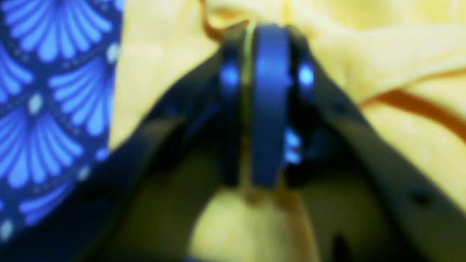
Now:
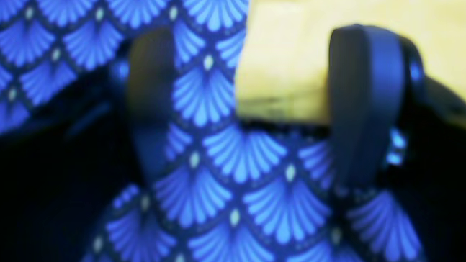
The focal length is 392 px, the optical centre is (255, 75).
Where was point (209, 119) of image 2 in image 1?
[60, 54]
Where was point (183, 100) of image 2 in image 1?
[23, 24]
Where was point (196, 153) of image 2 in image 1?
[38, 95]
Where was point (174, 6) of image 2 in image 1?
out of view
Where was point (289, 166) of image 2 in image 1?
hidden
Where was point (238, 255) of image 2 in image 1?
hidden
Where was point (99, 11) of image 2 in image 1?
out of view
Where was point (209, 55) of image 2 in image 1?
out of view
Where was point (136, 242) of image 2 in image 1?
out of view
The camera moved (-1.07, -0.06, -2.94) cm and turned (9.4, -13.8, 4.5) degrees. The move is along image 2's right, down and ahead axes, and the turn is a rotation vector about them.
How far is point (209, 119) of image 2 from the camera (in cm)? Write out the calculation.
In image 1: (60, 54)
Lens distortion: small
Without the rotation = (60, 54) rotated by (-9.4, 13.8, -4.5) degrees = (168, 129)
Shift in x = 168 − 209 = -41 px
Pixels from centre = 168 − 255 = -87 px
Depth = (focal length × move right − pixels from centre × move ahead) ÷ shift = (392 × (-1.07) − (-87) × (-2.94)) ÷ (-41) = (-419.44 − 255.78) ÷ (-41) = -675.22 ÷ (-41) = 16.5 cm
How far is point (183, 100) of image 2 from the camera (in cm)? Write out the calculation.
In image 1: (23, 24)
Lens distortion: small
Without the rotation = (23, 24) rotated by (-9.4, 13.8, -4.5) degrees = (137, 104)
Shift in x = 137 − 183 = -46 px
Pixels from centre = 137 − 255 = -118 px
Depth = (focal length × move right − pixels from centre × move ahead) ÷ shift = (392 × (-1.07) − (-118) × (-2.94)) ÷ (-46) = (-419.44 − 346.92) ÷ (-46) = -766.36 ÷ (-46) = 16.7 cm
